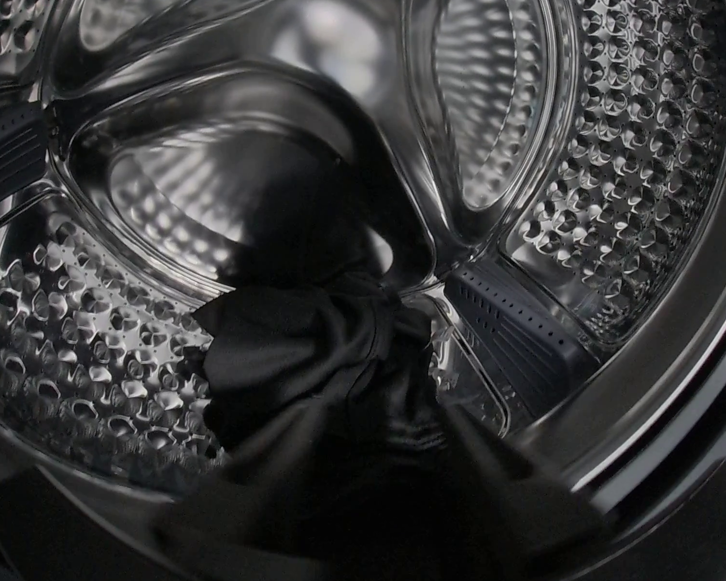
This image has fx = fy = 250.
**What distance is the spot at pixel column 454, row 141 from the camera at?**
7.6 inches.

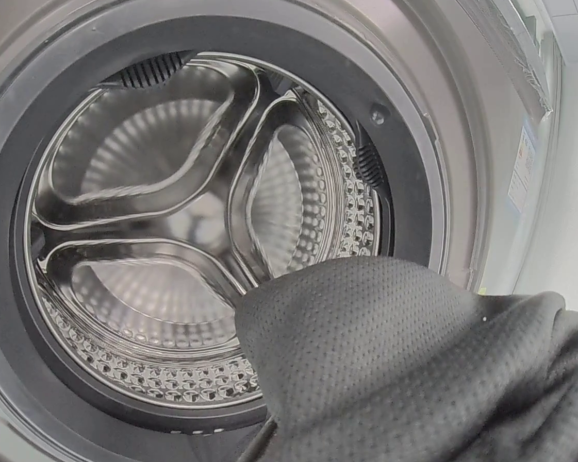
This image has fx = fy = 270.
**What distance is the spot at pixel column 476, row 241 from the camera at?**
8.3 inches.

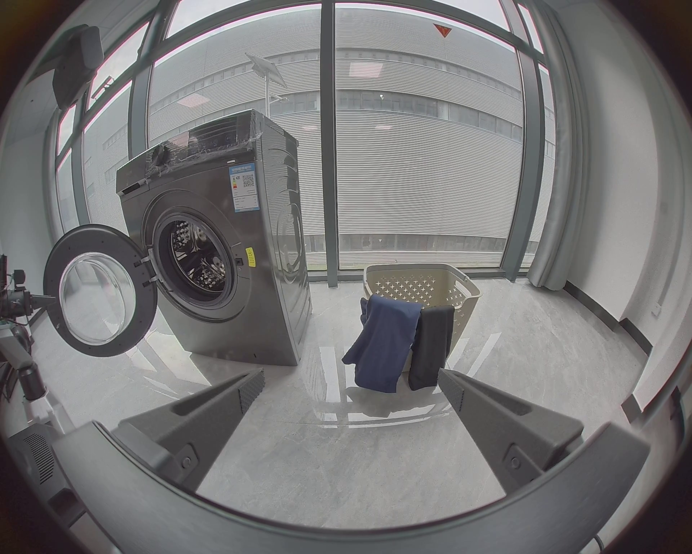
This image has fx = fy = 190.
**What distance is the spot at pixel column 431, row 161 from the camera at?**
40.6 inches.

